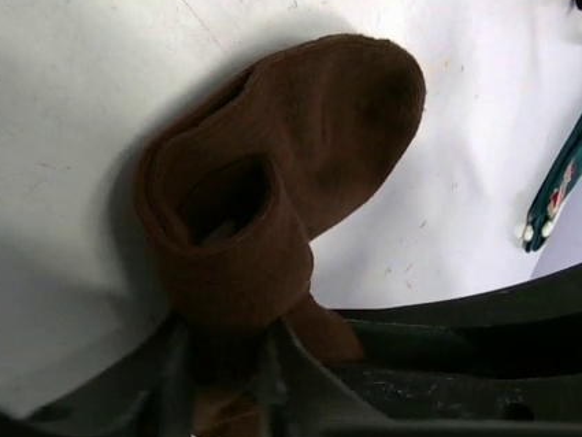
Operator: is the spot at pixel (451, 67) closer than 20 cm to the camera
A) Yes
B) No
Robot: B
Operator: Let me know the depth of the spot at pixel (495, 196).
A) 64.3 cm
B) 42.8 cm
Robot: B
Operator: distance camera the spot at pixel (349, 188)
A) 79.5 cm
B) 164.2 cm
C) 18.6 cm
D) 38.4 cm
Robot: C
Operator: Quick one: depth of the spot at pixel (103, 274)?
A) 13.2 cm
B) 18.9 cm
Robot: A
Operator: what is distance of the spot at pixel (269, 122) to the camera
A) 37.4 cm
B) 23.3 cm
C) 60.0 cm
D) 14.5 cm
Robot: D
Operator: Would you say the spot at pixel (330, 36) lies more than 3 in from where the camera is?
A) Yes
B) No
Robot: A
